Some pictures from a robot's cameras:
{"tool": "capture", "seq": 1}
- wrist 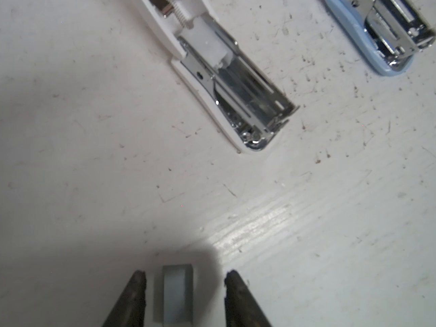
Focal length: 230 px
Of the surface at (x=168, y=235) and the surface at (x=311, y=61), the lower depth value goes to the surface at (x=168, y=235).
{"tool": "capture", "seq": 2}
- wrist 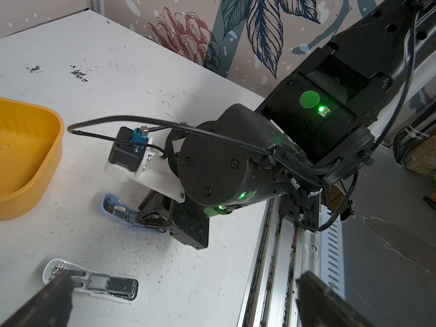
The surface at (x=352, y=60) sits 19.8cm from the camera.
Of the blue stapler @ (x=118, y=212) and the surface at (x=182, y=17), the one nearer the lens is the blue stapler @ (x=118, y=212).
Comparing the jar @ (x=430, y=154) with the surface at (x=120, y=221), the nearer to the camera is the surface at (x=120, y=221).
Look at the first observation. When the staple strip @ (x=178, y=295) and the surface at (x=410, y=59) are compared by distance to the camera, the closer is the staple strip @ (x=178, y=295).
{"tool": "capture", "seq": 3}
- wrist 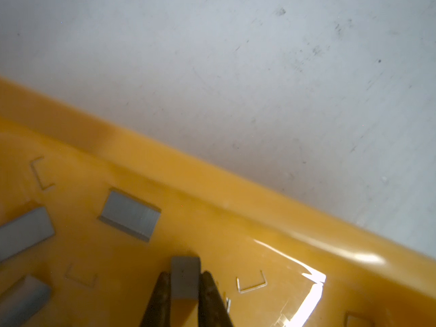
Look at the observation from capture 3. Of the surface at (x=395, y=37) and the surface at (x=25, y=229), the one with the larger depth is the surface at (x=395, y=37).
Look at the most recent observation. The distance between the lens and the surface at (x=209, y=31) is 10.4cm.
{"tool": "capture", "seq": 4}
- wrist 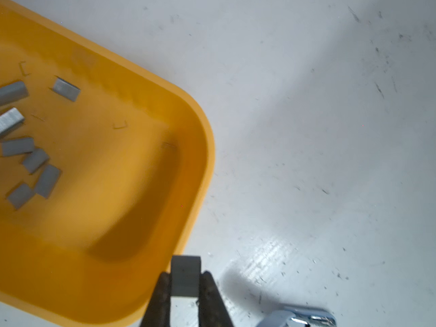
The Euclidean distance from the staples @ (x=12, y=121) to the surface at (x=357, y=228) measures 35.2cm.
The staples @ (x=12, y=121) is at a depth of 17.4cm.
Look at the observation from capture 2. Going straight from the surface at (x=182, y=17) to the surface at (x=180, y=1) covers 3.7cm.
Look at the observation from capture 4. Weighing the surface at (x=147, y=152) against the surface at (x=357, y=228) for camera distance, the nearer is the surface at (x=147, y=152).
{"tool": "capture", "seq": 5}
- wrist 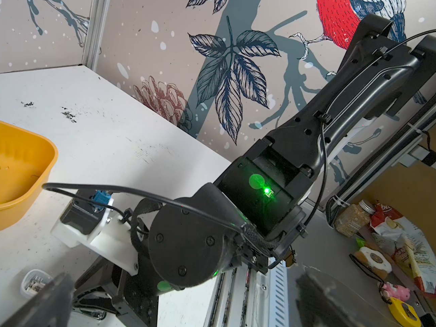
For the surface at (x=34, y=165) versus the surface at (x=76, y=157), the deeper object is the surface at (x=76, y=157).
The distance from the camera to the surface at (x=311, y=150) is 24.6cm.
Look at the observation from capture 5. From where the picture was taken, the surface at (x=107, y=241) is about 21.2cm away.
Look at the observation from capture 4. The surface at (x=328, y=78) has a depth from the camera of 26.8cm.
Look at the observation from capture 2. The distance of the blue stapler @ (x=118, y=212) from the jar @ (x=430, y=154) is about 72.5cm.
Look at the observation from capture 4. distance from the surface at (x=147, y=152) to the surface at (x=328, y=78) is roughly 21.0cm
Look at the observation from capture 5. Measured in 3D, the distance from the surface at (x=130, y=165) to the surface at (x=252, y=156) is 37.2cm.
